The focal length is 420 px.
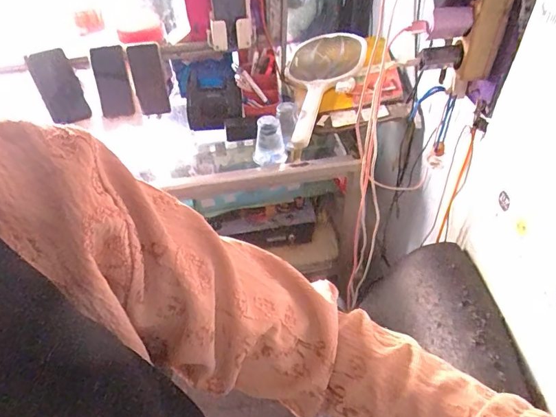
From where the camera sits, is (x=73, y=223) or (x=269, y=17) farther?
(x=269, y=17)

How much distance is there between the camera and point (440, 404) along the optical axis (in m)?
0.29

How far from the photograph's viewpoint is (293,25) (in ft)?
4.73

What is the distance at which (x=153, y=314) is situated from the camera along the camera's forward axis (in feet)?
0.83

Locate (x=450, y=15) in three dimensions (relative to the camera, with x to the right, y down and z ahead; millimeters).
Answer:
(218, -244, 529)

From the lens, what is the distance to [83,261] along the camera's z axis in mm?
201

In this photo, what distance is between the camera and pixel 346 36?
3.904 ft

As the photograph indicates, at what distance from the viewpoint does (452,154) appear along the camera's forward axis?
0.69m

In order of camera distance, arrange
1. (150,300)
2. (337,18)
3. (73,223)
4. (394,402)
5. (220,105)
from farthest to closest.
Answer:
(337,18) → (220,105) → (394,402) → (150,300) → (73,223)

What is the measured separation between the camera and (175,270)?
23.6cm

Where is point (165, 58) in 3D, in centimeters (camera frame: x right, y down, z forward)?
(-28.3, -37.9, 108.3)

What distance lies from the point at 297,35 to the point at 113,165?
1365 mm

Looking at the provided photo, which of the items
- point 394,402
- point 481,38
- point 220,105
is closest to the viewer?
point 394,402

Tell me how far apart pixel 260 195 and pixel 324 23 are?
0.73 meters

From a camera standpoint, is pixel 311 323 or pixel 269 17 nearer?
pixel 311 323

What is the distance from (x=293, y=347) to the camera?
12.22 inches

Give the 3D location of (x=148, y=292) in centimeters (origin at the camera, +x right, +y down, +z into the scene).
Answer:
(-7.3, 4.7, 24.0)

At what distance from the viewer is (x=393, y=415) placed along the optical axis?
30.0 centimetres

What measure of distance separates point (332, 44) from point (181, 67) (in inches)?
16.56

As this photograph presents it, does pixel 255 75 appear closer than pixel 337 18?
Yes

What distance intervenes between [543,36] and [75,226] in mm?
467

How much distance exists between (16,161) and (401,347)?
0.901ft

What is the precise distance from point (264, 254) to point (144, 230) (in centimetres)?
13.0
